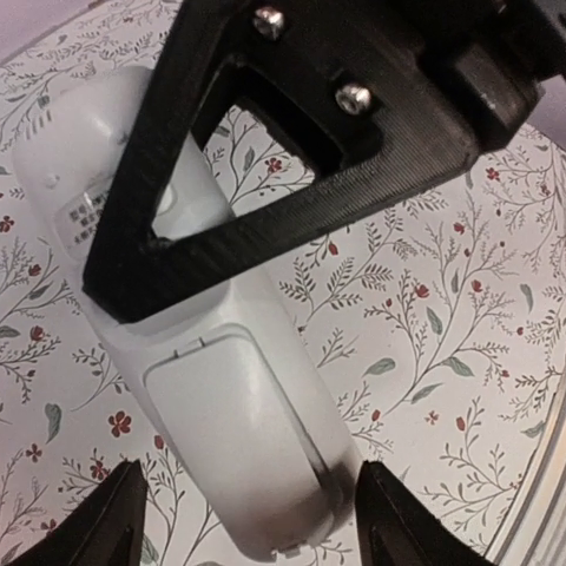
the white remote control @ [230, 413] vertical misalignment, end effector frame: up 2 centimeters
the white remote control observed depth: 9 centimeters
